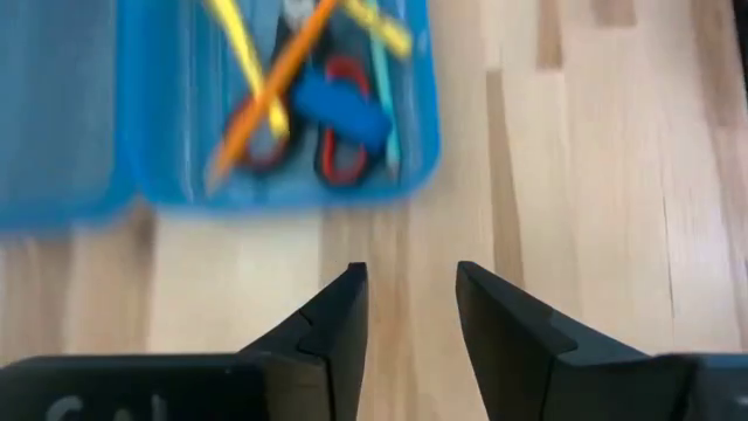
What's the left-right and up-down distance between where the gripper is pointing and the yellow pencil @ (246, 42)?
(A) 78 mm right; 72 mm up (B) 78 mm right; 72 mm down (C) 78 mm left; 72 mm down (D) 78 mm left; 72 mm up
(D) 78 mm left; 72 mm up
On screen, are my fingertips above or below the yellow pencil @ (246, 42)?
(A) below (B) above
(A) below
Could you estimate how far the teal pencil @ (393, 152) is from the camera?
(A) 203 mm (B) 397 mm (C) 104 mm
(A) 203 mm
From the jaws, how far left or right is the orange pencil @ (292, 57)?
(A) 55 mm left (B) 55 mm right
(A) 55 mm left
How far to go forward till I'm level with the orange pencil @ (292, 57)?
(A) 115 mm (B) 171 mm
(A) 115 mm
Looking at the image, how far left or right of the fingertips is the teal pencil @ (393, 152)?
2 mm left
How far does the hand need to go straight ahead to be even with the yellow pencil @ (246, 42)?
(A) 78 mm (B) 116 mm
(B) 116 mm
